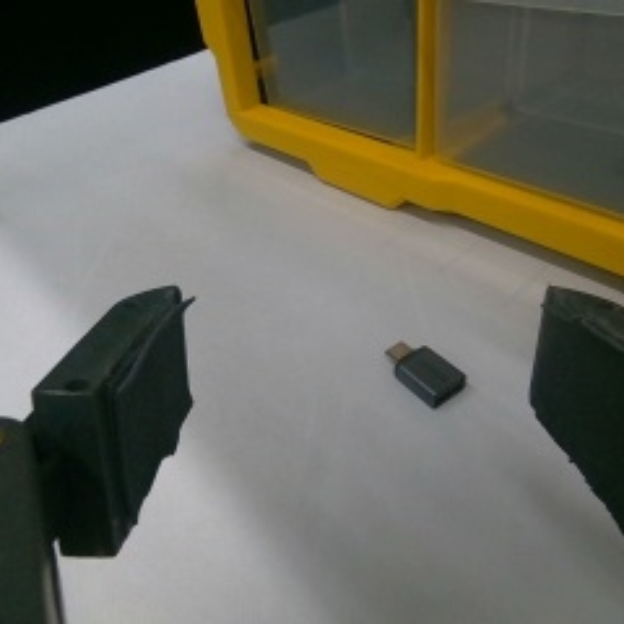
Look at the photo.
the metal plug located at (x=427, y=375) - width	1.4 cm
